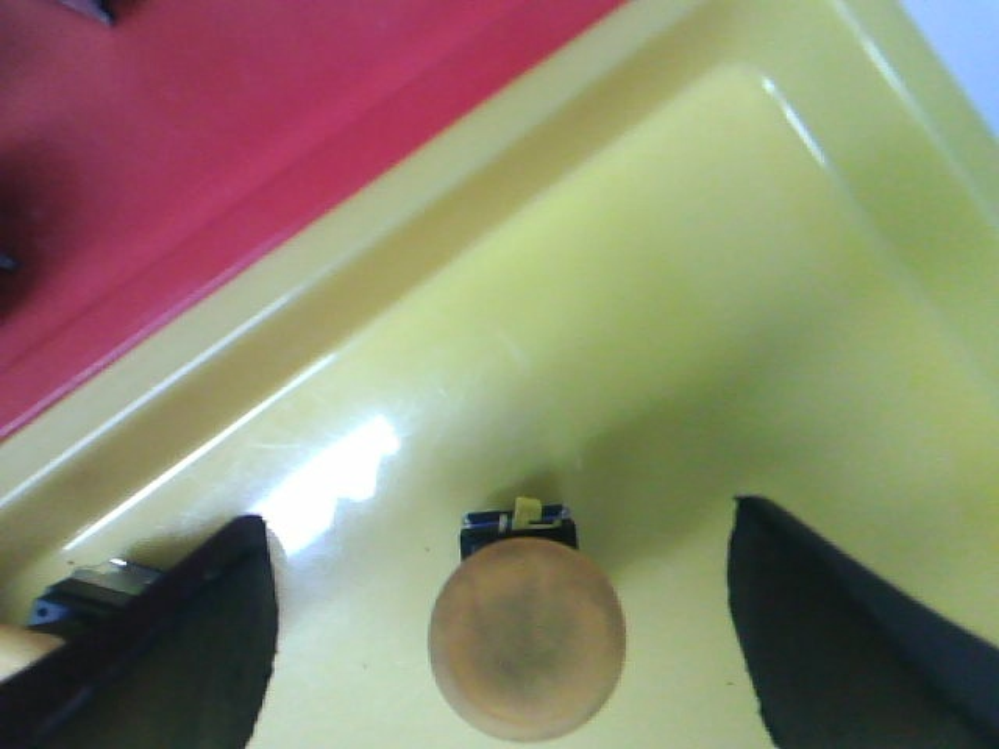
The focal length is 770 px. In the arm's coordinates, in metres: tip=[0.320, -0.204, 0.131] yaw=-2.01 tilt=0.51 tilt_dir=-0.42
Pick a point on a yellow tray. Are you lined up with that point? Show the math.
Yellow tray: at (689, 276)
Spot straight below the gripper: (515, 545)
Error right in the picture: about 0.052 m
Error up in the picture: about 0.070 m
Picture right, in the arm's axes = (cos(yaw), sin(yaw)) = (cos(-2.01), sin(-2.01)) = (-0.425, -0.905)
Picture up, in the arm's axes = (-sin(yaw), cos(yaw)) = (0.905, -0.425)
Move = error right * picture right + error up * picture up = 0.052 * (-0.425, -0.905) + 0.070 * (0.905, -0.425) = (0.041, -0.077) m
Goal = tip + move = (0.320, -0.204) + (0.041, -0.077) = (0.361, -0.281) m
Distance to move = sqrt(0.041^2 + (-0.077)^2) = 0.087 m
Lined up (within 0.02 m)? 0.087 >= 0.02, so no
